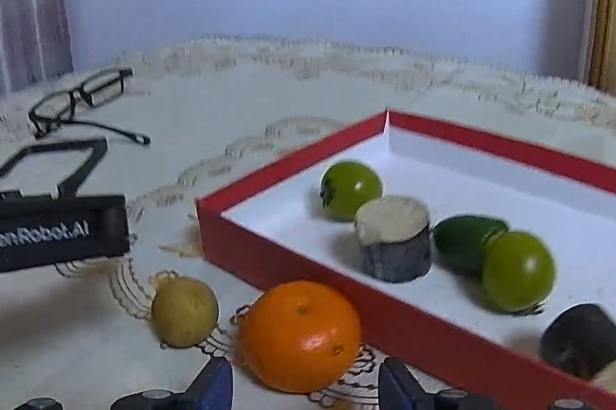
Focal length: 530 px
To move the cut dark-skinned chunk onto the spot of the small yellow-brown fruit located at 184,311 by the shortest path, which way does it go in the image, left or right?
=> left
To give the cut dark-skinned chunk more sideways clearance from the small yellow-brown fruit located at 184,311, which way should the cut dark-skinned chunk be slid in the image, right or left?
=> right
